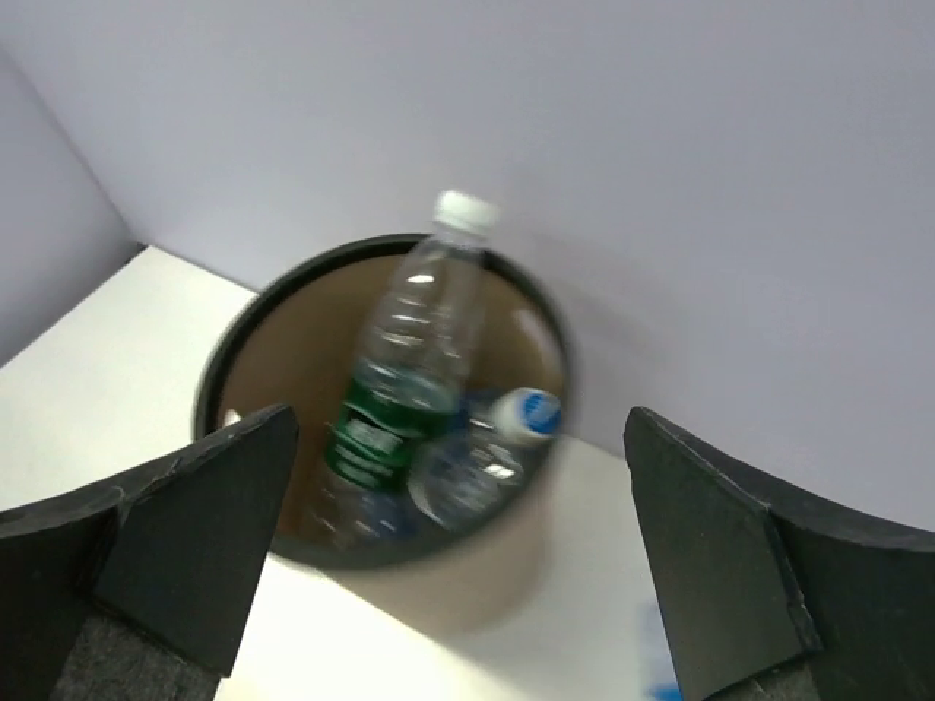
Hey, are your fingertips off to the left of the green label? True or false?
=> False
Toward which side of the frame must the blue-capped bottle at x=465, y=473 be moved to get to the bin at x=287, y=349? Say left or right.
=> left
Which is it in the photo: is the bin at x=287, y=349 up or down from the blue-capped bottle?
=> up
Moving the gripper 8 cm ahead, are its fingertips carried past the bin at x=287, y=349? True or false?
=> False
